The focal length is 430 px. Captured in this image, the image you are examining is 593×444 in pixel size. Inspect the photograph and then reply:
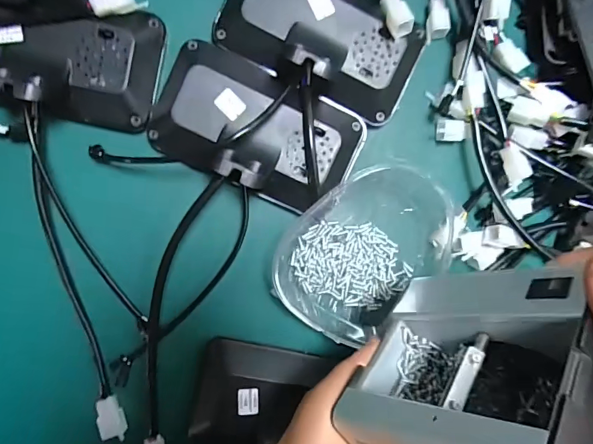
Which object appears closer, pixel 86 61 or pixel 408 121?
pixel 86 61

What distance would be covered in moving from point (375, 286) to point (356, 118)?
0.141m

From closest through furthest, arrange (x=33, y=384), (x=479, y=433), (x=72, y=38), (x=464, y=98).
(x=479, y=433) → (x=72, y=38) → (x=464, y=98) → (x=33, y=384)

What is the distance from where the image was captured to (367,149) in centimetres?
36.5

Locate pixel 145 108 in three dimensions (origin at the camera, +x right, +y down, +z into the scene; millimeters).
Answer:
(-117, -88, 329)

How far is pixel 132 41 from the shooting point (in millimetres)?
313

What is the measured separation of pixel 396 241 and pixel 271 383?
157 millimetres

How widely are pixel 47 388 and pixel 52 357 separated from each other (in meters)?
0.039

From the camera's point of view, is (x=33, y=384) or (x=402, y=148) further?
(x=33, y=384)

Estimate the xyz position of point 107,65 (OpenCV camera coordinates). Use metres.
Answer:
(-0.139, -0.115, 0.312)

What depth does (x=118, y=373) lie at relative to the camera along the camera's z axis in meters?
0.349

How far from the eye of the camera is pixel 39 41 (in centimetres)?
30.4

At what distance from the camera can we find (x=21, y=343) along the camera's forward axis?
0.517m

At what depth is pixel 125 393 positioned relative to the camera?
0.349 m

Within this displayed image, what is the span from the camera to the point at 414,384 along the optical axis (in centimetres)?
27.7

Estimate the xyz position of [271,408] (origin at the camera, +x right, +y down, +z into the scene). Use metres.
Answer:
(-0.021, 0.151, 0.344)

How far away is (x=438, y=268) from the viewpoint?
1.173ft

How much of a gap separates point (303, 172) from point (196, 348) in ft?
0.558

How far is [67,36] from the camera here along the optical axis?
307mm

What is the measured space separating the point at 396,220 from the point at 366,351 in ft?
0.416

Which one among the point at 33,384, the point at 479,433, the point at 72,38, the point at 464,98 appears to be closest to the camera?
the point at 479,433

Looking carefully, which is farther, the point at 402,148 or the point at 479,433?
the point at 402,148

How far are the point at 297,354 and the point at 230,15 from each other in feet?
0.902
